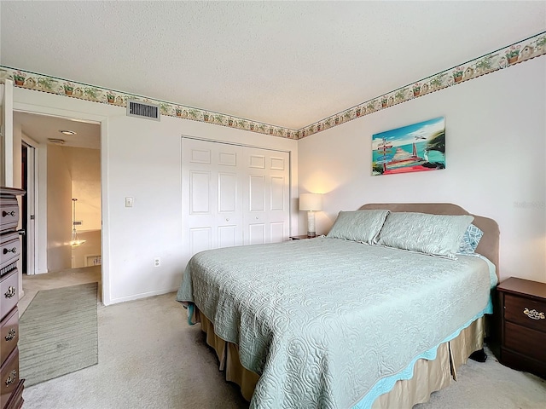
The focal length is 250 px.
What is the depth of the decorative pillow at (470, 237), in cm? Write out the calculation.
Edge pixels: (475, 225), (462, 254)
Actual size ≈ 26.3 cm
Size in the image = √((475 - 462)² + (254 - 225)²) = 32 px
Depth = focal length × actual size / size in the image = 250 × 26.3 / 32 = 205.5 cm
